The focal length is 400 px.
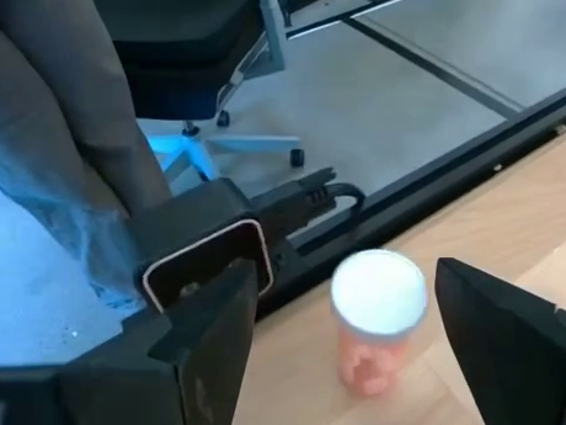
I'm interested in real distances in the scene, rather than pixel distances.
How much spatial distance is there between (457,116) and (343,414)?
1.586 metres

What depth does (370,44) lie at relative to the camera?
6.382ft

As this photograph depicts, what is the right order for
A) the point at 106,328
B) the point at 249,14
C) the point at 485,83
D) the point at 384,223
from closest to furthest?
the point at 384,223, the point at 249,14, the point at 106,328, the point at 485,83

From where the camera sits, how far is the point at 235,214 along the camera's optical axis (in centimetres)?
13.8

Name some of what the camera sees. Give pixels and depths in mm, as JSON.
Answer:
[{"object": "white-capped pink plastic bottle", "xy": [375, 320], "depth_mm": 104}]

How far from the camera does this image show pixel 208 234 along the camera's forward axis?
134mm

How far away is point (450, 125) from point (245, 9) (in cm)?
97.4

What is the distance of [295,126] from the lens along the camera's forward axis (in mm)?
1565

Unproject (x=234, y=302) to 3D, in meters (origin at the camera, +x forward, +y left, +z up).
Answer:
(0.083, 0.010, -0.018)

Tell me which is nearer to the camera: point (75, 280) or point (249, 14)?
point (249, 14)

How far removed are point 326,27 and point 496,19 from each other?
0.908 metres

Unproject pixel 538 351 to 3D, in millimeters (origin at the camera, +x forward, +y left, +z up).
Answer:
(65, -44, -24)

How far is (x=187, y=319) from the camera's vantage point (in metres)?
0.073

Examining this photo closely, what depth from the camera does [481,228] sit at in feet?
0.630

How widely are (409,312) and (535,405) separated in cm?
4.0

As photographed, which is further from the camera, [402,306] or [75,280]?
[75,280]

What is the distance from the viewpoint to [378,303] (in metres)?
0.106

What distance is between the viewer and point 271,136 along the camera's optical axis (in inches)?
60.53
